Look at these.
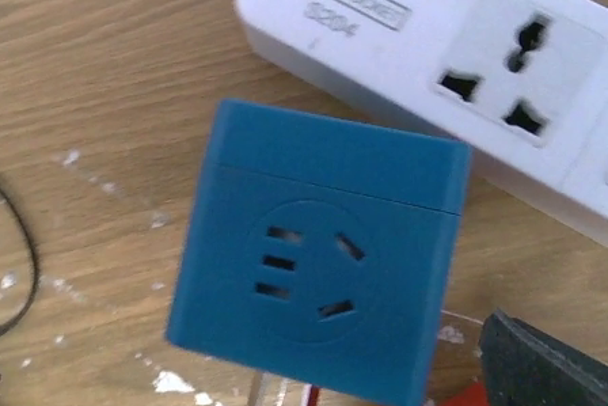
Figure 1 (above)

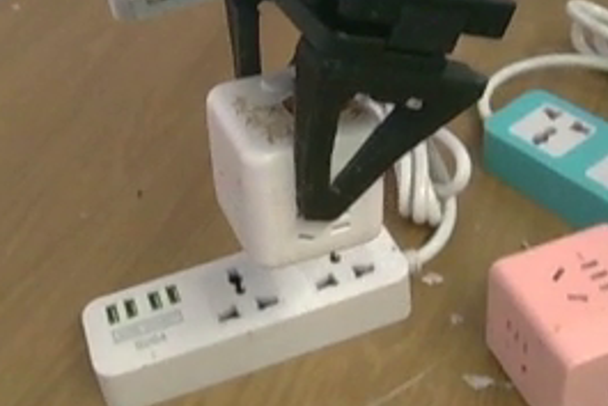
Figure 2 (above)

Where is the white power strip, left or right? left
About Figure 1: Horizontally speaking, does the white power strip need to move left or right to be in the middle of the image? left
